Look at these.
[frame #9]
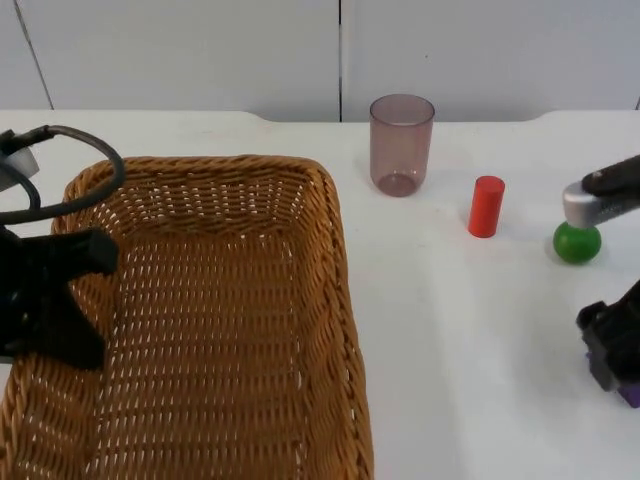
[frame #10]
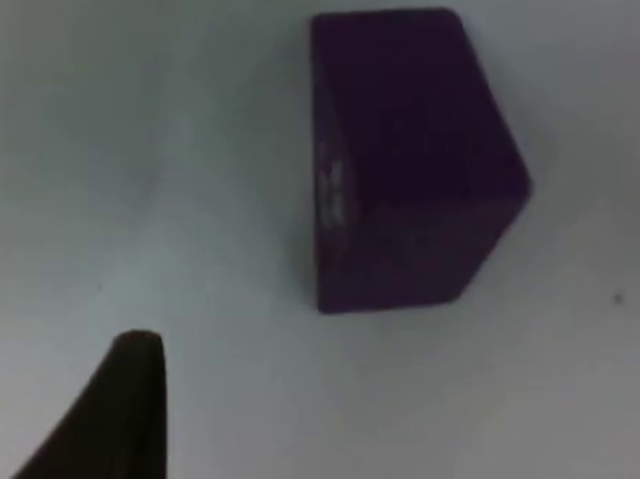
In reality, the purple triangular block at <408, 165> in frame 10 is 3.7 centimeters wide.
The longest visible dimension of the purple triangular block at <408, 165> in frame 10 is 5.6 centimeters.
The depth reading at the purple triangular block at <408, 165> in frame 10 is 14.1 centimeters.
